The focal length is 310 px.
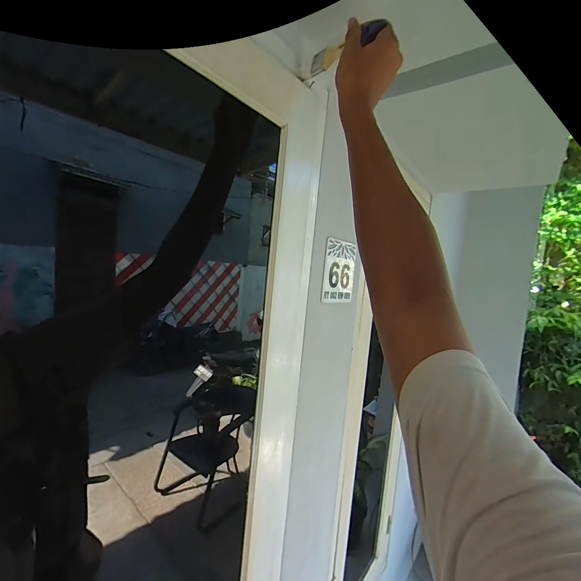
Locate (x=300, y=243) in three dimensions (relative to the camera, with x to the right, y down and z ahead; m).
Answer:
(0.020, -0.090, 0.592)

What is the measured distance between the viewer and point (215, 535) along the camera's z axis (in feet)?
6.580

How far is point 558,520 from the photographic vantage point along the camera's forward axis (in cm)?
16.1

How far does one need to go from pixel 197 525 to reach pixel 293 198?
93.80 inches

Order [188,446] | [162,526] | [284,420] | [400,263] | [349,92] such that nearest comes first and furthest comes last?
1. [400,263]
2. [349,92]
3. [284,420]
4. [162,526]
5. [188,446]

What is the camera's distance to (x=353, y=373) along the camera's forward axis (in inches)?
33.78

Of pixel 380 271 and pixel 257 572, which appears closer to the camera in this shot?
pixel 380 271

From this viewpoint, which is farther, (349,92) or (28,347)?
(28,347)

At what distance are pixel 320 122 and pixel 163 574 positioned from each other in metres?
2.472

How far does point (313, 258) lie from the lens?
2.162ft

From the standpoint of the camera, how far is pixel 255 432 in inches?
21.94

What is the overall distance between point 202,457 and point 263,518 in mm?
1852

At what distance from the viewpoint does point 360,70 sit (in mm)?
416

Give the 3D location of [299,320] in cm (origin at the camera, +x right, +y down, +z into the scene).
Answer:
(1.8, 6.2, 63.0)

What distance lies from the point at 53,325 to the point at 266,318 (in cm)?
46.7

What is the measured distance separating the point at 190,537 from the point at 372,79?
2.577 m

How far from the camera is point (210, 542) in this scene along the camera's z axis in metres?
1.972

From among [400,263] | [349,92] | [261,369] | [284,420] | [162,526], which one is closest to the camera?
[400,263]

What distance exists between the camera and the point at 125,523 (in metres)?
1.956

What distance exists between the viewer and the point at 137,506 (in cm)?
220.5

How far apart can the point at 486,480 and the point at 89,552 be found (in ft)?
3.117

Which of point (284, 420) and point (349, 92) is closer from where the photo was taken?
point (349, 92)

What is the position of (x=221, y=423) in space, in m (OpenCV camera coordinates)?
(-0.546, 1.065, 2.398)
